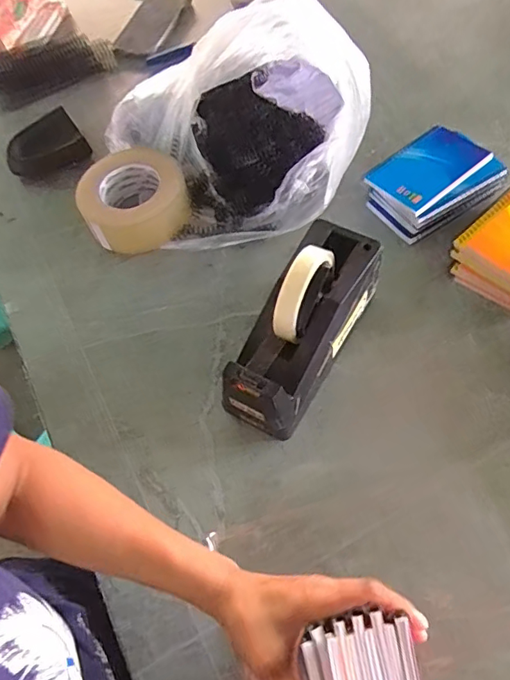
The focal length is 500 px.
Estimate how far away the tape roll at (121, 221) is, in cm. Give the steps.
Edges: (75, 202), (190, 203)
Actual size ≈ 14.3 cm
Apparent size = √((190 - 75)² + (203 - 202)²) = 115 px
Depth = focal length × actual size / apparent size = 500 × 14.3 / 115 = 62.2 cm
